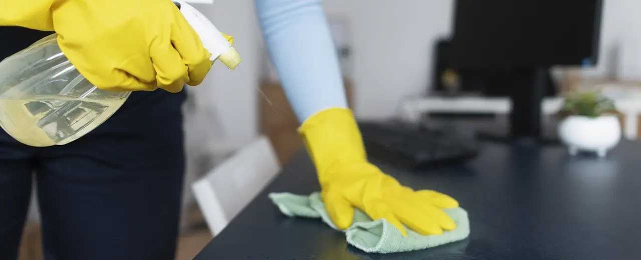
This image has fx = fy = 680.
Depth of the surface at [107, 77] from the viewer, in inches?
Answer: 35.1 inches
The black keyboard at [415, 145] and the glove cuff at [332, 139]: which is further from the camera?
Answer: The black keyboard
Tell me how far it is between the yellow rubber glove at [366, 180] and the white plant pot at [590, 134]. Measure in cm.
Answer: 63.5 centimetres
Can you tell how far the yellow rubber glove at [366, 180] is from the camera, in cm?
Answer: 104.3 centimetres
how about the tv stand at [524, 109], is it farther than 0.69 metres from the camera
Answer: Yes
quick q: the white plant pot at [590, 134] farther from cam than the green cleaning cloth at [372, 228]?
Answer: Yes
